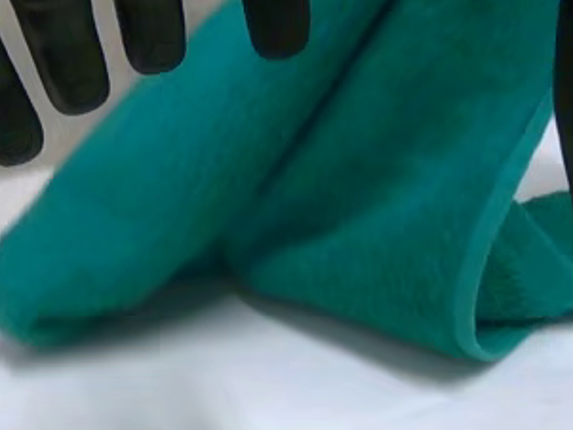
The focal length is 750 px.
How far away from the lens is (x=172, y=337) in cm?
33.8

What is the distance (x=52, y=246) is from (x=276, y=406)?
4.68 inches

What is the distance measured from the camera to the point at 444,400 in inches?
10.50

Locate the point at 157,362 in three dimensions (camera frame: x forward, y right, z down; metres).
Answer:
(0.317, -0.056, 0.064)

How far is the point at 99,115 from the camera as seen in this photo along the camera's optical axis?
72.8 cm

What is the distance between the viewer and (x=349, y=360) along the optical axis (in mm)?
300

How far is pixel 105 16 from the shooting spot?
0.71m

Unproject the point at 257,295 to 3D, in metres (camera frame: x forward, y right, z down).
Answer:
(0.368, -0.014, 0.040)

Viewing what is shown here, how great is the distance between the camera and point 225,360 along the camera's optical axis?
31.2cm

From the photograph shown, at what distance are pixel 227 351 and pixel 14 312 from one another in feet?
0.31

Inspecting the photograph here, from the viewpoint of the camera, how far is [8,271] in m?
0.32

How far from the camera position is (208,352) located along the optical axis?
1.052ft

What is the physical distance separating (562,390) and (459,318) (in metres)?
0.04

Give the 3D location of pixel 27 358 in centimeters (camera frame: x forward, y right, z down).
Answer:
(33.3, -11.7, 6.5)

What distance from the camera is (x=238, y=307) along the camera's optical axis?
360 mm
